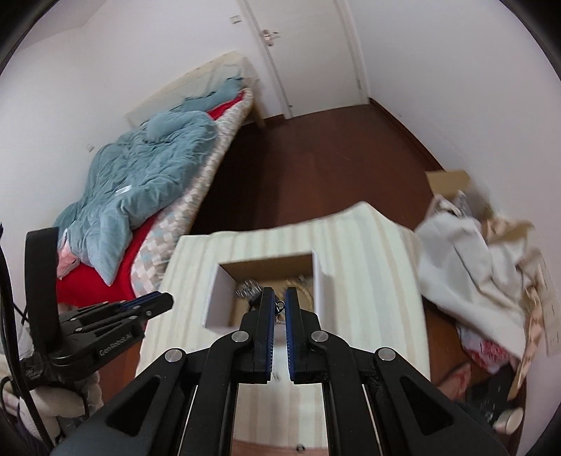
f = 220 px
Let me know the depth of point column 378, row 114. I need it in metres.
1.65
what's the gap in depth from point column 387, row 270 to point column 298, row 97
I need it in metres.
1.56
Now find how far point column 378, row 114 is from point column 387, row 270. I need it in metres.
1.95
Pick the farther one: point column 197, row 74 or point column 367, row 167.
point column 197, row 74
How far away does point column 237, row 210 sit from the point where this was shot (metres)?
1.30
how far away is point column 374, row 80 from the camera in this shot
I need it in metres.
1.46
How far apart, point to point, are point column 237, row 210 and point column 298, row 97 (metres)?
1.49
